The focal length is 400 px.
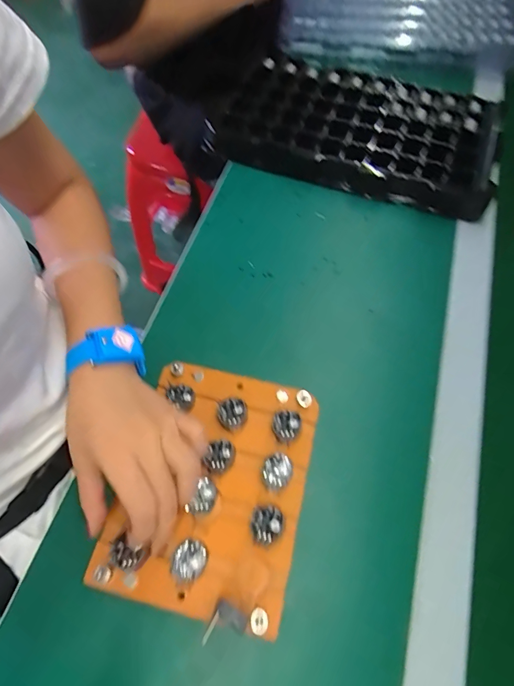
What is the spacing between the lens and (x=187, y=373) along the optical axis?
14.70 inches

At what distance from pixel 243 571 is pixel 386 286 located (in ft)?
0.989

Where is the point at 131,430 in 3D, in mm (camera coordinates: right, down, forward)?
(-85, 59, 268)

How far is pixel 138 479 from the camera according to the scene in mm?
257

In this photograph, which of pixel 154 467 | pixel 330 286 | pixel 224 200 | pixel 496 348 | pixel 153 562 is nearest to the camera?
pixel 154 467

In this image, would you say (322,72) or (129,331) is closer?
(129,331)

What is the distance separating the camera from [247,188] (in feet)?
1.627

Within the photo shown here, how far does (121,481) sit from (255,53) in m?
0.573

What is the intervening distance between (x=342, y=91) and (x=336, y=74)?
37 mm

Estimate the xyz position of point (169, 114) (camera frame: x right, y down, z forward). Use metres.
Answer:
(-0.156, -0.409, 0.711)

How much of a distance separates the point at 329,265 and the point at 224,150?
21.8 cm

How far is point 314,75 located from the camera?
56.5 centimetres

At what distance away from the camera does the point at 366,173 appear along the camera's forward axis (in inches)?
19.40

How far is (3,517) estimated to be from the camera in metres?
0.309

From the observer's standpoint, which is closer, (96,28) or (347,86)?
(96,28)

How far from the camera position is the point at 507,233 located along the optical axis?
20.20 inches

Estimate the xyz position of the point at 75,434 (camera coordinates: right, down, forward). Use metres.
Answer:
(-0.128, 0.065, 0.279)

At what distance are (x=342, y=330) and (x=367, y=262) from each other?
0.083 m

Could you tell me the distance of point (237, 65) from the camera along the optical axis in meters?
0.546

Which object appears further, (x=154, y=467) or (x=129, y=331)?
(x=129, y=331)

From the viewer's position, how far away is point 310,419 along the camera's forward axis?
357mm

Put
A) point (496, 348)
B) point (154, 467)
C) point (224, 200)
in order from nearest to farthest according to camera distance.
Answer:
point (154, 467), point (224, 200), point (496, 348)

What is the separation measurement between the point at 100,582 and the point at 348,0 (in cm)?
81.5
